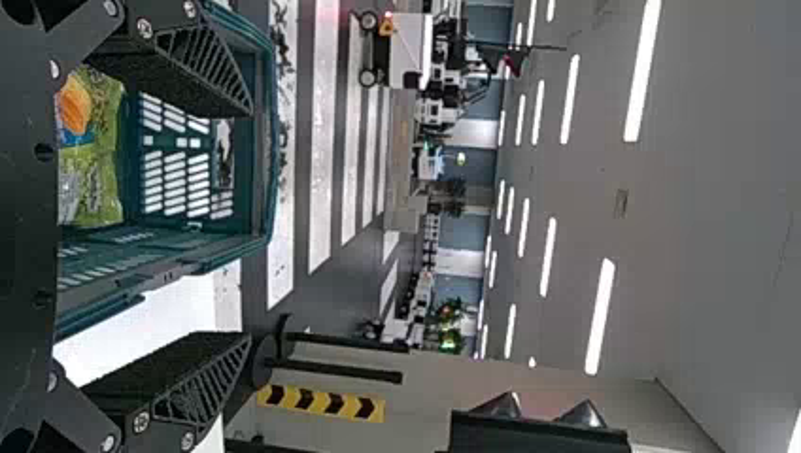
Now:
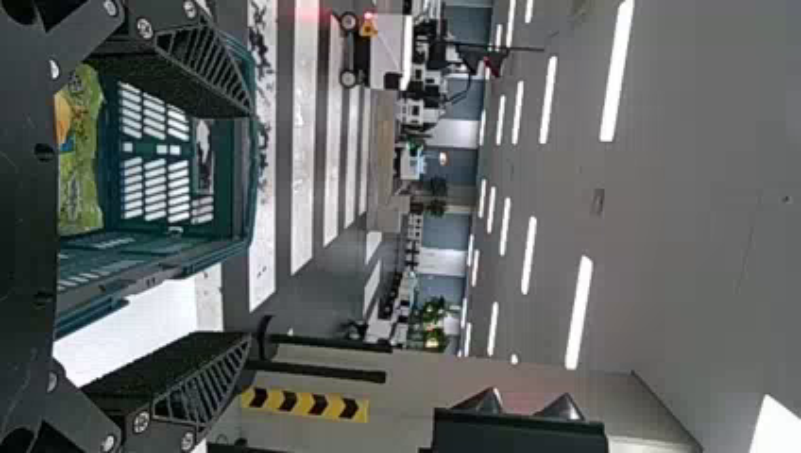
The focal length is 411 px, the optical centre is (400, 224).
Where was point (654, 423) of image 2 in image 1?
[679, 433]
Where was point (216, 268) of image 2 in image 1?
[235, 265]
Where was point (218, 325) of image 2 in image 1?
[236, 323]
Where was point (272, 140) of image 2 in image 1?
[292, 139]
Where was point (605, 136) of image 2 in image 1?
[629, 137]
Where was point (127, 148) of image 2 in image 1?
[147, 141]
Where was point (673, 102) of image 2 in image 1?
[702, 101]
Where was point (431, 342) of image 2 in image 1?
[447, 343]
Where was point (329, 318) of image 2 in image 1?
[345, 317]
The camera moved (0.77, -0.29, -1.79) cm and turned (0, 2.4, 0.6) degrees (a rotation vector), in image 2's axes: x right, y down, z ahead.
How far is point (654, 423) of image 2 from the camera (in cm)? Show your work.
Match in image 1: (679, 433)
Lens distortion: small
Without the rotation = (679, 433) rotated by (0, -2.4, -0.6) degrees = (657, 425)
Disparity in x = 657 - 654 = 3 px, too small to triangulate
Depth ~ 245.1 cm
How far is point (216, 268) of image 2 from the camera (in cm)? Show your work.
Match in image 1: (235, 265)
Lens distortion: small
Without the rotation = (235, 265) rotated by (0, -2.4, -0.6) degrees = (215, 268)
Disparity in x = 215 - 216 = -1 px, too small to triangulate
Depth ~ 211.5 cm
